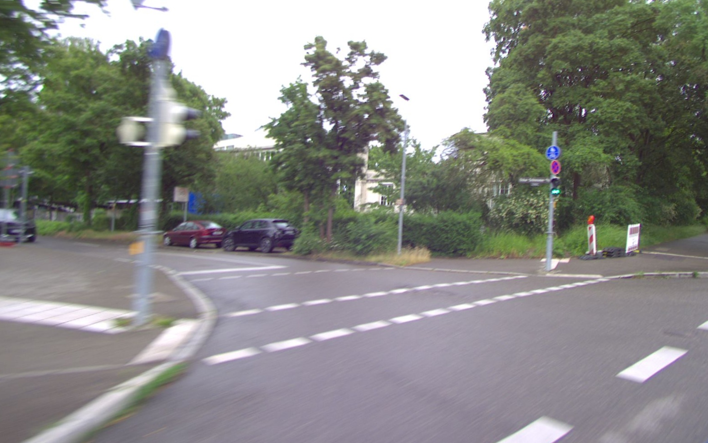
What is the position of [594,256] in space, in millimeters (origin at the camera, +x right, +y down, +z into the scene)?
(8319, 1169, 15399)

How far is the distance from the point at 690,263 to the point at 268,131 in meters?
15.6

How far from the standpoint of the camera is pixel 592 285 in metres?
10.4

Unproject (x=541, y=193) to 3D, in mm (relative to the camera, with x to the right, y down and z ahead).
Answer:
(7773, -1101, 18470)

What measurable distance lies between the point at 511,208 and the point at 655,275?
266 inches

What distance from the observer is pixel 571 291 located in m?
9.16

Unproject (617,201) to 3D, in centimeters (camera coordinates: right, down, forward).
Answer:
(1170, -88, 1967)

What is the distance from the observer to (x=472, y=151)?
21452 millimetres

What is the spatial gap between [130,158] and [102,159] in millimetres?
3445

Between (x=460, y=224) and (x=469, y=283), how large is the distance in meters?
7.95

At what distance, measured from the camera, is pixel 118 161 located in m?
27.6

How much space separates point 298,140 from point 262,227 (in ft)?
14.1

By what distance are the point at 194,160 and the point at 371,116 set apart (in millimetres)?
14616

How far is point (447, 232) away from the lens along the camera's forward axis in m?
18.2

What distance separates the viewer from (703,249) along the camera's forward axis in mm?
19162

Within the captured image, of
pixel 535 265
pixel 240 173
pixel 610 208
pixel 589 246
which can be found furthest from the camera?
pixel 240 173

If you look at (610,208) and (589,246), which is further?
(610,208)

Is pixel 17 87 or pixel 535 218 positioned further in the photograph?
pixel 17 87

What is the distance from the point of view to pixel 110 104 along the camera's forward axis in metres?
25.7

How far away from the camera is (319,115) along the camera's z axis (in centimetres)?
1788

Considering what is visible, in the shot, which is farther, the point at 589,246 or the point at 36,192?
the point at 36,192

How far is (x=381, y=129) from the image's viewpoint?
16.0 m

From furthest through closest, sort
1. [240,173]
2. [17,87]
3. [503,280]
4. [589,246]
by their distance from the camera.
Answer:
1. [240,173]
2. [17,87]
3. [589,246]
4. [503,280]
